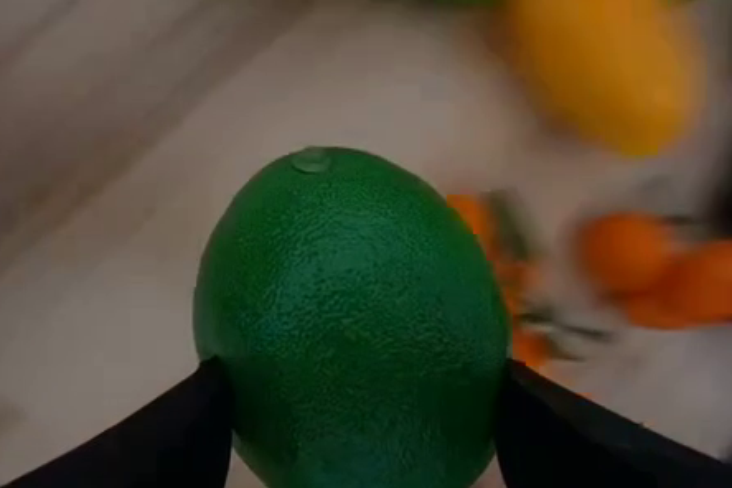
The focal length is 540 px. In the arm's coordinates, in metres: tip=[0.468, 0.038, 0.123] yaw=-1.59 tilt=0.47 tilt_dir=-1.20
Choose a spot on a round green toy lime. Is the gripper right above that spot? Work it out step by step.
Round green toy lime: at (348, 333)
Spot straight below the gripper: (367, 391)
Gap right in the picture ≈ -0.011 m
Gap up in the picture ≈ 0.017 m
Picture right, in the arm's axes = (cos(yaw), sin(yaw)) = (cos(-1.59), sin(-1.59)) = (-0.019, -1.000)
Picture up, in the arm's axes = (-sin(yaw), cos(yaw)) = (1.000, -0.019)
Move = gap right × picture right + gap up × picture up = -0.011 × (-0.019, -1.000) + 0.017 × (1.000, -0.019) = (0.017, 0.011) m
Goal = tip + move = (0.468, 0.038) + (0.017, 0.011) = (0.485, 0.049) m
Length of the move = √(0.017² + 0.011²) = 0.02025 m
Lined up (within 0.02 m)? 0.02025 ≥ 0.02, so no
